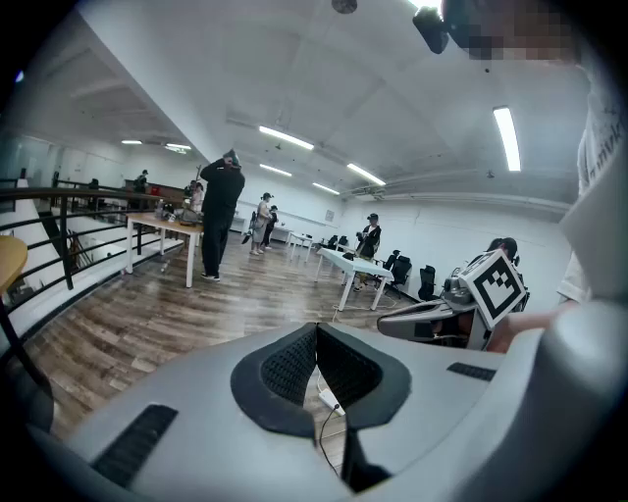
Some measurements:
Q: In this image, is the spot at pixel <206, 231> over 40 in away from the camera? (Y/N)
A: Y.
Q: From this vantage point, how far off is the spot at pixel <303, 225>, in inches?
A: 270.8 in.
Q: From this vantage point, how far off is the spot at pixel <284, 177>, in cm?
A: 630.1 cm.
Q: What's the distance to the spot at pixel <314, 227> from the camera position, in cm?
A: 699.7 cm.
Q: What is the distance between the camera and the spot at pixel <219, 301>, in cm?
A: 152.1 cm.
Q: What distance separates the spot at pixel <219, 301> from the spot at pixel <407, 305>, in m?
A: 3.728 m.
